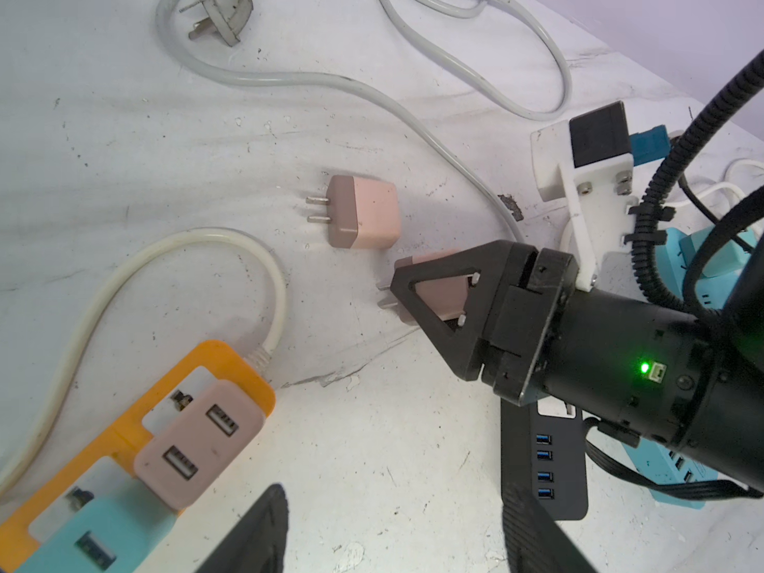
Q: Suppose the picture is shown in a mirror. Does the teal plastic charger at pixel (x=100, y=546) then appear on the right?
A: Yes.
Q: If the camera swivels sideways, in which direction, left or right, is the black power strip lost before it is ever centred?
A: Left.
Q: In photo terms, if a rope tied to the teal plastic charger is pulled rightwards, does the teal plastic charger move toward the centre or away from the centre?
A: Toward the centre.
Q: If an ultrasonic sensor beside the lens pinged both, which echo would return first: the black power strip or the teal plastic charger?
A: The teal plastic charger.
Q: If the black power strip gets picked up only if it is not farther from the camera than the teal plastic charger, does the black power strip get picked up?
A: No.
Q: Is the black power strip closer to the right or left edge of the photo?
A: Right.
